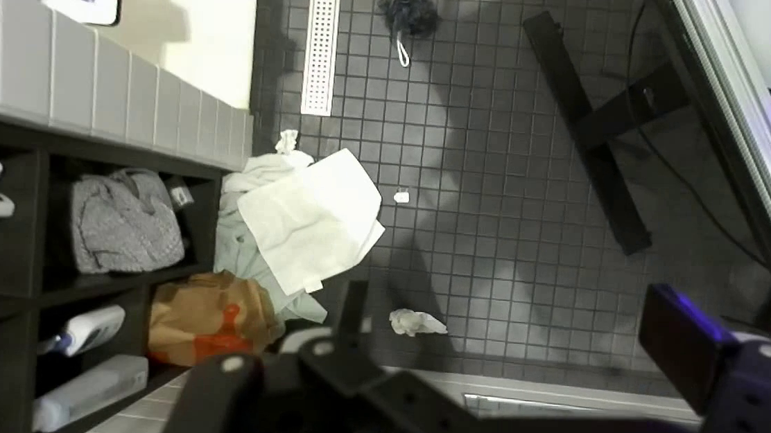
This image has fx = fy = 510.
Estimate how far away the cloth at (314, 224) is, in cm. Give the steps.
Physical size ≈ 32.5 cm
Edge pixels: (260, 252), (378, 193)
Size in the image = √((378 − 260)² + (252 − 193)²) = 132 px
Depth = focal length × physical size / size in the image = 510 × 32.5 / 132 = 125.6 cm
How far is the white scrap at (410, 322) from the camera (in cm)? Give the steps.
Physical size ≈ 13.5 cm
Edge pixels: (390, 322), (442, 322)
Size in the image = 442 − 390 = 52 px
Depth = focal length × physical size / size in the image = 510 × 13.5 / 52 = 132.4 cm
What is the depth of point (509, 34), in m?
1.25
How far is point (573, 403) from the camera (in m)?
1.27
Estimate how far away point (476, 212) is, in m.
1.32
